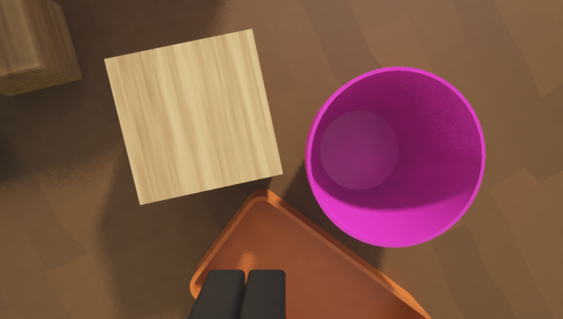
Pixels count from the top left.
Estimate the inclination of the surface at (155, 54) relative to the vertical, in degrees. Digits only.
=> 90
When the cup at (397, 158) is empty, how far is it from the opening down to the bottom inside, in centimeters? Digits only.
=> 5
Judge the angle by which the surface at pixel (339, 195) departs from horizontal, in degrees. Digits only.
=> 71
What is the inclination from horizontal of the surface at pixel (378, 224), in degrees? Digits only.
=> 81
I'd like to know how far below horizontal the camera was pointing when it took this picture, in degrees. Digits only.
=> 85
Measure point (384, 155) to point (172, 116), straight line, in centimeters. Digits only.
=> 9
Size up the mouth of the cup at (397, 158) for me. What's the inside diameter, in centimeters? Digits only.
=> 5
